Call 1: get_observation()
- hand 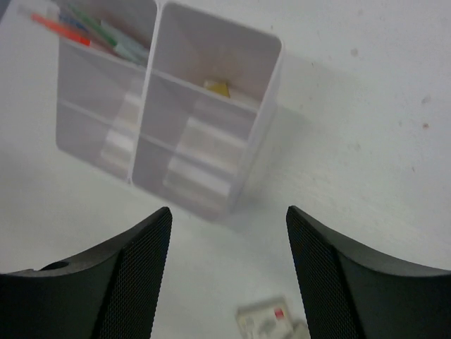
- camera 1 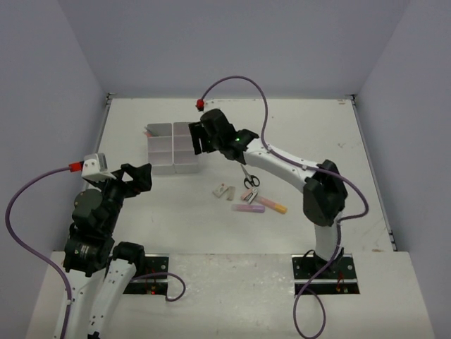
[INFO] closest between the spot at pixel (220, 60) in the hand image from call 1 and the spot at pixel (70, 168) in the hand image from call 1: The spot at pixel (220, 60) in the hand image from call 1
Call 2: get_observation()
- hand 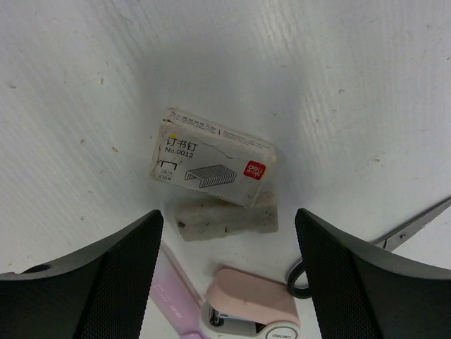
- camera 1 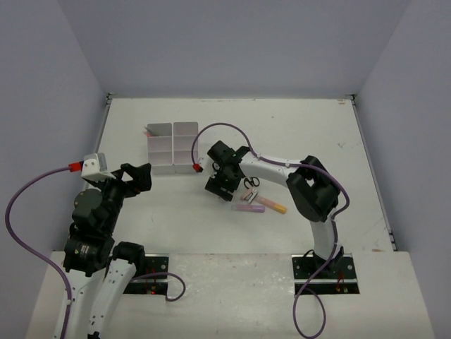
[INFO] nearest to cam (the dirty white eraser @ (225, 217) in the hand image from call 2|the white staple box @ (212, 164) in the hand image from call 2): The white staple box
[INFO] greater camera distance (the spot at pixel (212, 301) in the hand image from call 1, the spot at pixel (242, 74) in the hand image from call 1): The spot at pixel (212, 301) in the hand image from call 1
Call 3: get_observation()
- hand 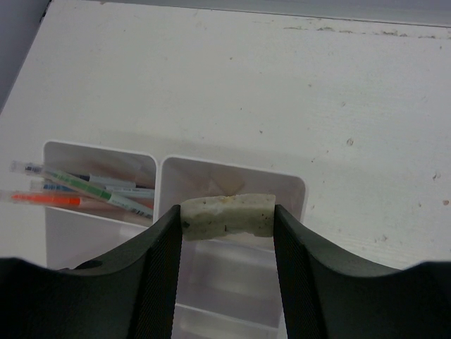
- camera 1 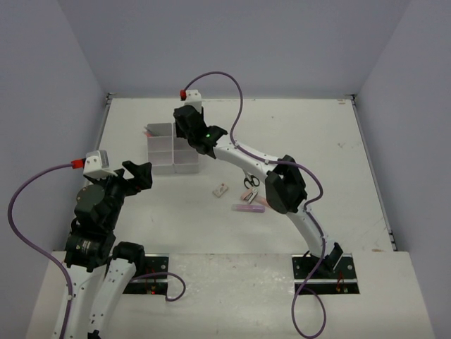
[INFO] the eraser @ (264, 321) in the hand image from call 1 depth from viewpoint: 28.4cm
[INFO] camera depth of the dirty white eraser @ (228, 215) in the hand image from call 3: 14.0cm
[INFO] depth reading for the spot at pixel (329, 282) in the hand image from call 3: 6.1cm
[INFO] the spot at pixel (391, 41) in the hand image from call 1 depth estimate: 29.9cm
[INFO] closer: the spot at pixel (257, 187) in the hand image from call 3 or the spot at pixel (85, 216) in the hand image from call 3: The spot at pixel (257, 187) in the hand image from call 3
